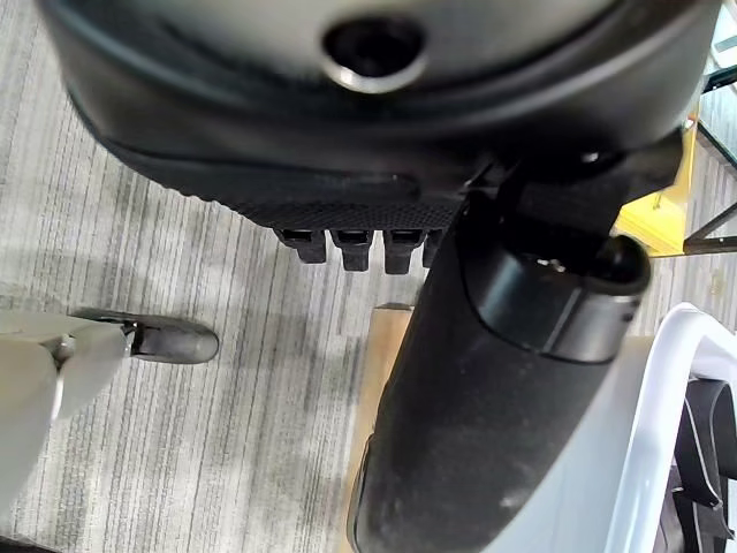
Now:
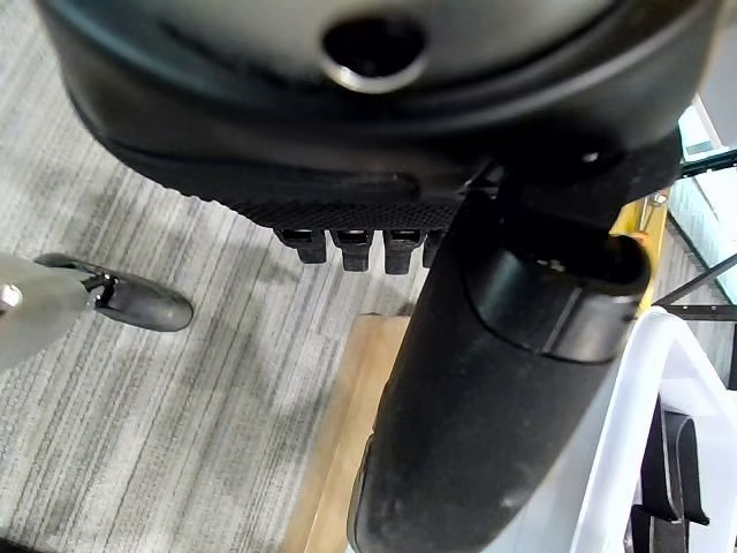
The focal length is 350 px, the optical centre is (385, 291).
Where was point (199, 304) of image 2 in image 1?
[222, 331]
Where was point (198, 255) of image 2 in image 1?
[210, 285]
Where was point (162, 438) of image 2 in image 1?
[216, 456]
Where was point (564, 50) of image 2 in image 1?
on the gripper
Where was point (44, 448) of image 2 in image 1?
[115, 485]
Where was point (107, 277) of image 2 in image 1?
[135, 324]
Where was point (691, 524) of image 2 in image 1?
[729, 483]
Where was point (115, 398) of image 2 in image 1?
[166, 430]
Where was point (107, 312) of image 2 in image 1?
[141, 357]
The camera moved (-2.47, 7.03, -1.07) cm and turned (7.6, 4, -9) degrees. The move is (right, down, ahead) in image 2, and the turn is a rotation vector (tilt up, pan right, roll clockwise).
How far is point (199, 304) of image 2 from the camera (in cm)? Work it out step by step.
Same point in image 1: (222, 331)
Lens distortion: small
Without the rotation = (222, 331) rotated by (-7.6, -4, 9) degrees = (179, 351)
Shift in y = 351 - 304 = 47 px
Pixels from centre = 351 - 291 = 60 px
Depth = (focal length * move down - pixels from centre * move ahead) / shift = (350 * 7.03 - 60 * (-1.07)) / 47 = (2460.5 - (-64.2)) / 47 = 2524.7 / 47 = 53.7 cm
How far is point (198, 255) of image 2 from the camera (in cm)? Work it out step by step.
Same point in image 1: (210, 285)
Lens distortion: small
Without the rotation = (210, 285) rotated by (-7.6, -4, 9) degrees = (178, 302)
Shift in y = 302 - 255 = 47 px
Pixels from centre = 302 - 291 = 11 px
Depth = (focal length * move down - pixels from centre * move ahead) / shift = (350 * 7.03 - 11 * (-1.07)) / 47 = (2460.5 - (-11.77)) / 47 = 2472.27 / 47 = 52.6 cm
